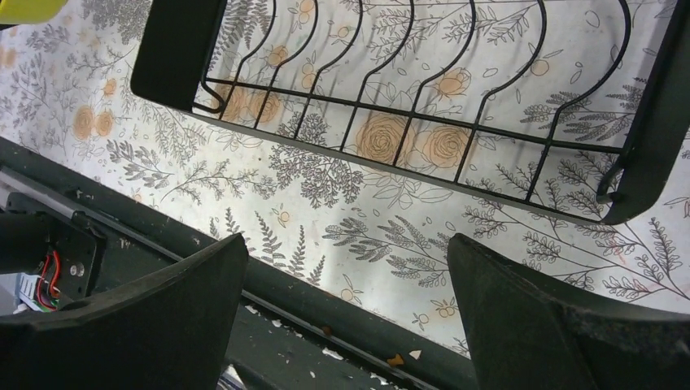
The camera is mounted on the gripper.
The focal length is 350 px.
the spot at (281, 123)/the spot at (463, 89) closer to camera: the spot at (463, 89)
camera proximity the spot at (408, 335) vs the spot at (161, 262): the spot at (408, 335)
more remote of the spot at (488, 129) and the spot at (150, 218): the spot at (150, 218)
